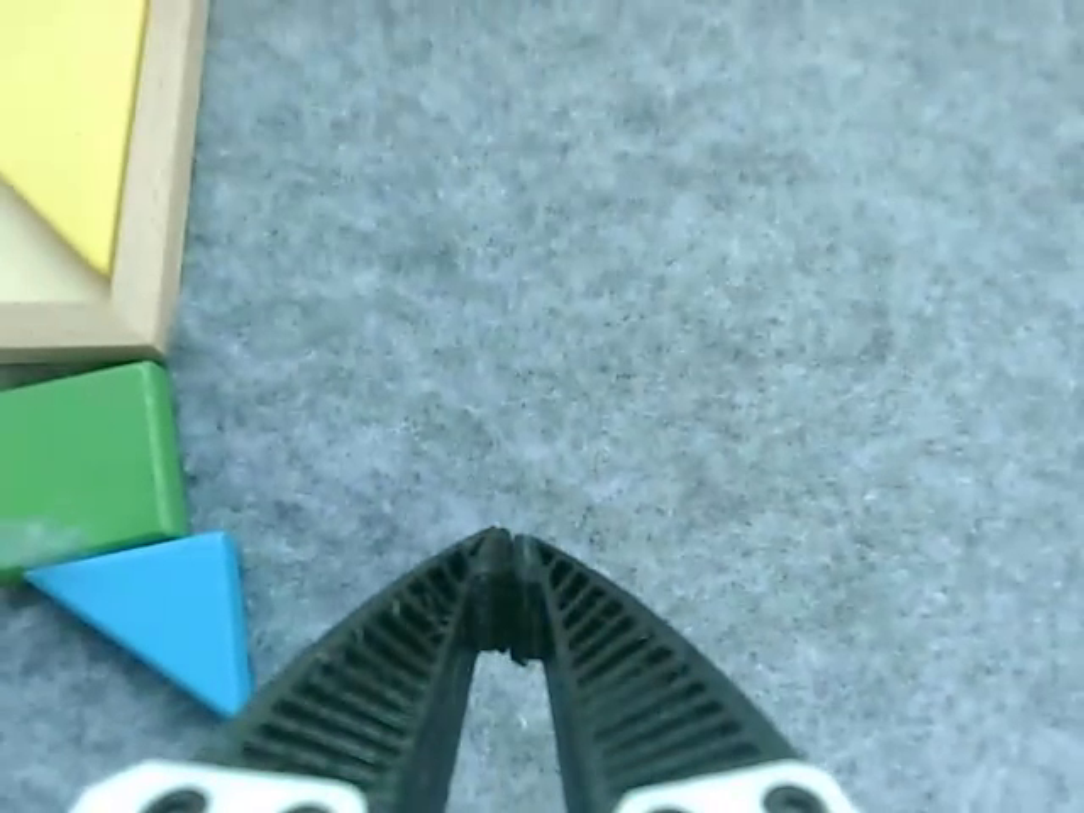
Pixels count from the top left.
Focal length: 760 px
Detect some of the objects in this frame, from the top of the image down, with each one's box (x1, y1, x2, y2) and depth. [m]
- yellow triangle block: [0, 0, 147, 276]; 0.163 m
- wooden tray: [0, 0, 207, 362]; 0.149 m
- green block: [0, 362, 188, 581]; 0.139 m
- blue triangle block: [25, 532, 252, 716]; 0.134 m

